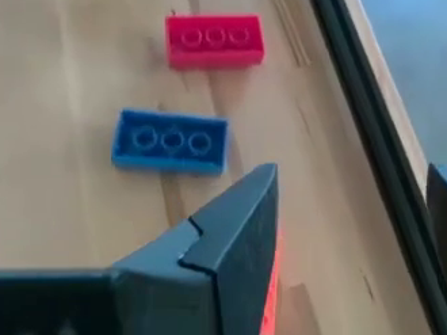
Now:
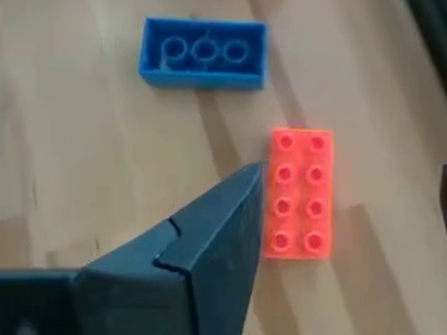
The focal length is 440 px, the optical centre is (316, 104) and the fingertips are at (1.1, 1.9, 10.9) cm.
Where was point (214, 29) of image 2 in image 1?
[181, 121]
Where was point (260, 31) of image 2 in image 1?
[223, 127]
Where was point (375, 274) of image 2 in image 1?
out of view
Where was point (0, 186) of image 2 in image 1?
out of view
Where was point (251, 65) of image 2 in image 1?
[212, 156]
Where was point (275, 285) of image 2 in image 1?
out of view
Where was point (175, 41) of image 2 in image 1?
[145, 131]
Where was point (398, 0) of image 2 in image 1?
[342, 104]
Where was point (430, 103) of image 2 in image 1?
[365, 195]
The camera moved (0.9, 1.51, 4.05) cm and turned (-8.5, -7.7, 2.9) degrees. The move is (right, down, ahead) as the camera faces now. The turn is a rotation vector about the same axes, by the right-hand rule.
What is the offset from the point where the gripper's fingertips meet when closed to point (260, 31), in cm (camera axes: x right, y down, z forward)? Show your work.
In image 1: (223, 127)
Lens distortion: small
Without the rotation = (223, 127) rotated by (8.5, 7.7, -2.9) degrees = (283, 65)
Parallax in y = 65 - 31 = 34 px
Pixels from centre = 65 - 104 = -39 px
Depth = (focal length · move down - pixels from centre · move ahead) / parallax = (440 · 1.51 - (-39) · 4.05) / 34 = (664.4 - (-157.95)) / 34 = 822.35 / 34 = 24.2 cm
Right of the camera = (x - centre x) · depth / focal length = (260 - 316) · 24.2 / 440 = -3.1 cm
Down from the camera = (y - centre y) · depth / focal length = (31 - 104) · 24.2 / 440 = -4.0 cm
From the fingertips = (right, down, depth) - fingertips = (-3.1, -4.0, 24.2) - (1.1, 1.9, 10.9) = (-4.2, -5.9, 13.3) cm
Between the fingers? no
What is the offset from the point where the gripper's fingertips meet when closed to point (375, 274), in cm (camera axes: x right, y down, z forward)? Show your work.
In image 1: out of view, so can't triangulate
Depth by eye ≈ 23.5 cm
Right of the camera = (x - centre x) · depth / focal length = (375 - 316) · 23.5 / 440 = 3.2 cm
Down from the camera = (y - centre y) · depth / focal length = (274 - 104) · 23.5 / 440 = 9.1 cm
From the fingertips = (right, down, depth) - fingertips = (3.2, 9.1, 23.5) - (1.1, 1.9, 10.9) = (2.1, 7.2, 12.6) cm
Between the fingers? no
